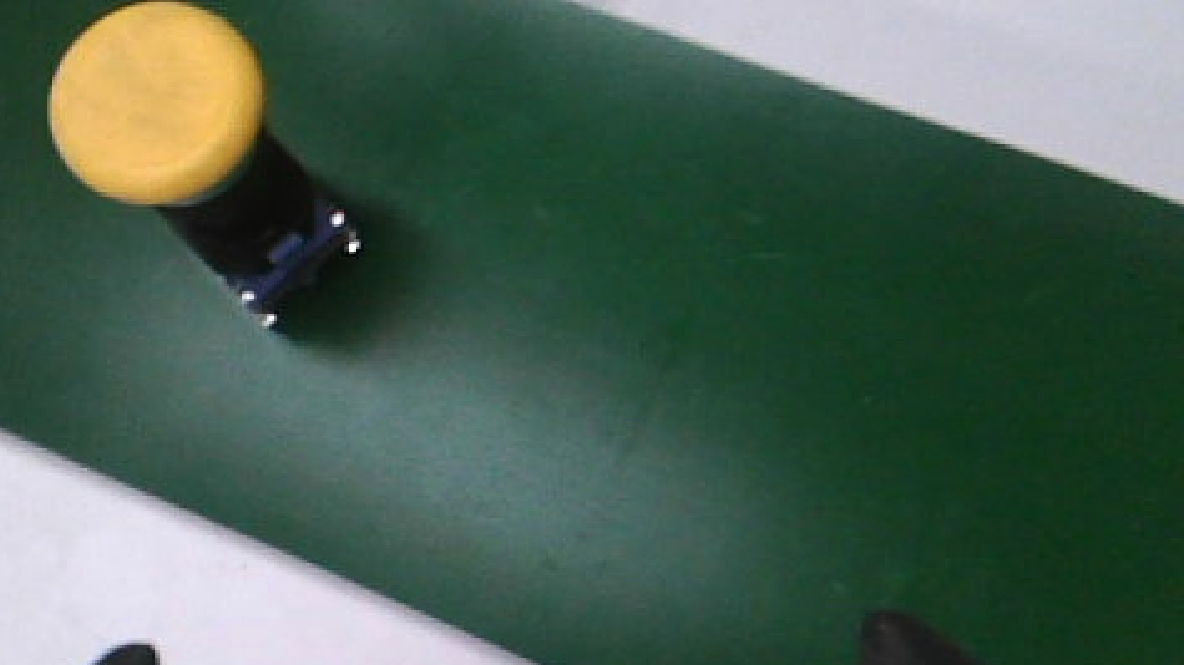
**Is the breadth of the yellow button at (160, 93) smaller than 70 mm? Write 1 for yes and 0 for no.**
1

